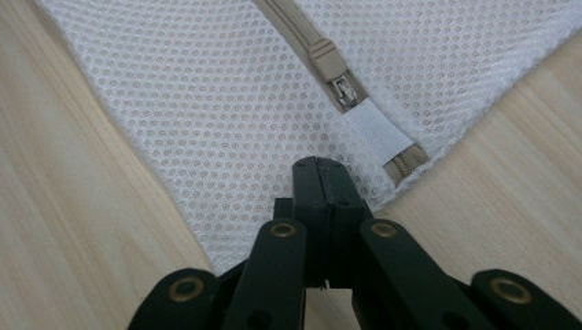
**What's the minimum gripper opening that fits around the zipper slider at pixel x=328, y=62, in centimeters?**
~1.1 centimeters

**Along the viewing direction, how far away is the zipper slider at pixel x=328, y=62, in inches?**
~4.7 inches

